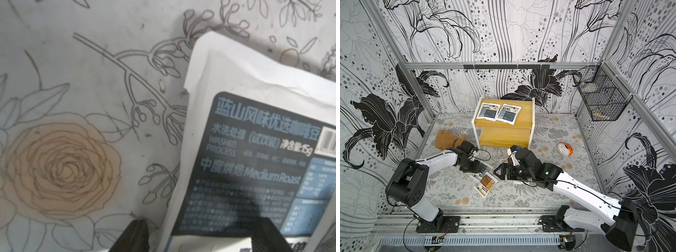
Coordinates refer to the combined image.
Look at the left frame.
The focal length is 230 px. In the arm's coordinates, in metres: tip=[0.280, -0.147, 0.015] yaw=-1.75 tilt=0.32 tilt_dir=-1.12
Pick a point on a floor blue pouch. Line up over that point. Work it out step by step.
Floor blue pouch: at (270, 147)
Going straight down, the gripper lands at: (197, 228)
Offset right in the image ≈ 0.030 m
Offset up in the image ≈ 0.033 m
Image right, in the arm's axes = (cos(yaw), sin(yaw)) = (cos(-1.75), sin(-1.75)) = (-0.178, -0.984)
Image up, in the arm's axes = (-sin(yaw), cos(yaw)) = (0.984, -0.178)
Move = offset right × image right + offset up × image up = 0.030 × (-0.178, -0.984) + 0.033 × (0.984, -0.178) = (0.027, -0.035) m
Goal = tip + move = (0.280, -0.147) + (0.027, -0.035) = (0.307, -0.182) m
Length of the move = √(0.027² + (-0.035)²) = 0.044 m
Already lined up (within 0.02 m)? 0.044 ≥ 0.02, so no
